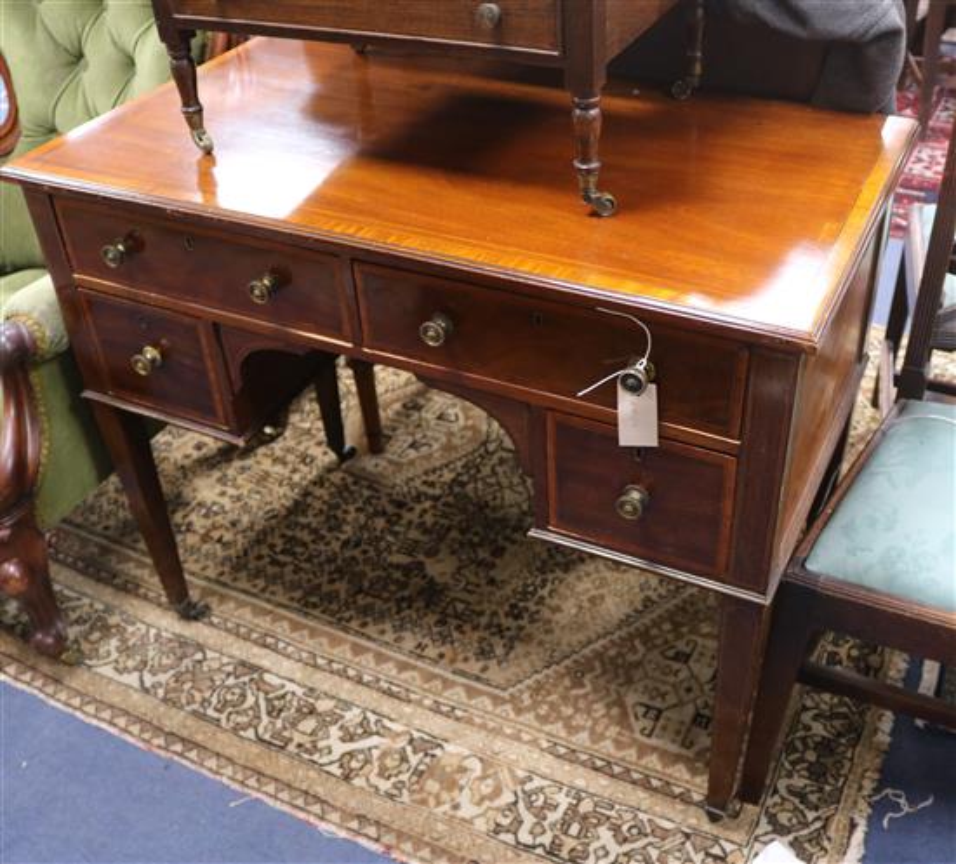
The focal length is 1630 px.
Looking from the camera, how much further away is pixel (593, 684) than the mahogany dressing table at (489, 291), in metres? 0.57 meters
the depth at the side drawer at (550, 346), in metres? 1.79 meters
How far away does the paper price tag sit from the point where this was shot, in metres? 1.76 meters
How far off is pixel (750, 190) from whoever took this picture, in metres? 1.84 meters
